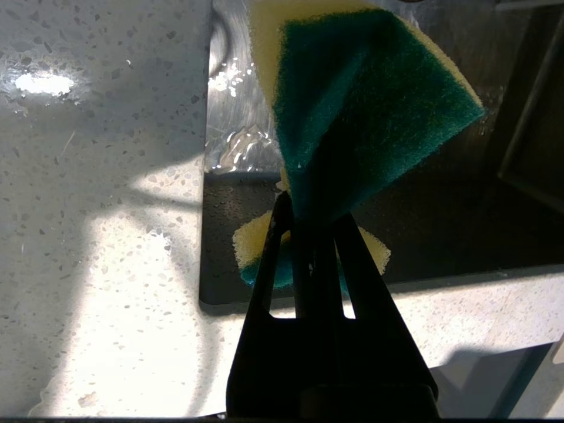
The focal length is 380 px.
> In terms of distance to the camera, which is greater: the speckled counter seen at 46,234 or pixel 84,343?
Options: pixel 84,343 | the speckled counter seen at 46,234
pixel 84,343
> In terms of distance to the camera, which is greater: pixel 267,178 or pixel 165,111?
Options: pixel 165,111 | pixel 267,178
pixel 267,178
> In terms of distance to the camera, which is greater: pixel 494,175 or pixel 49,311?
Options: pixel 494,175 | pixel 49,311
pixel 494,175
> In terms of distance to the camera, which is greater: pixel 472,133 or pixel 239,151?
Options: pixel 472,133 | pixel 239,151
pixel 472,133
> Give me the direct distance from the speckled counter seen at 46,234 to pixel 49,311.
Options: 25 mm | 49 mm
49 mm
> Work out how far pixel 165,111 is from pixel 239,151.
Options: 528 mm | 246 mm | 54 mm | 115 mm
246 mm
